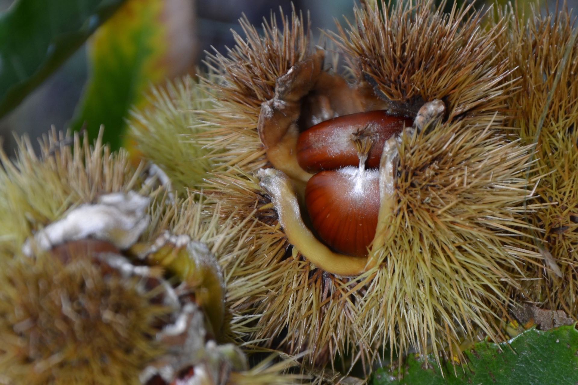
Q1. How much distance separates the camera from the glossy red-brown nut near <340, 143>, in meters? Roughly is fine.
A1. 0.14

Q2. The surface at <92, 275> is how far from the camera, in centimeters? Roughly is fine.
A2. 11

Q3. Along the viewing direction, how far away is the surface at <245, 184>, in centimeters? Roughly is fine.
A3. 15

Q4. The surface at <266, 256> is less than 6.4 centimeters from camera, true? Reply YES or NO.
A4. NO.

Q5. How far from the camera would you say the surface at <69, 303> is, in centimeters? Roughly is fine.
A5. 10

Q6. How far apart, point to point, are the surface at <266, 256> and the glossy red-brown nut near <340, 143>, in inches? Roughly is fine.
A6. 1

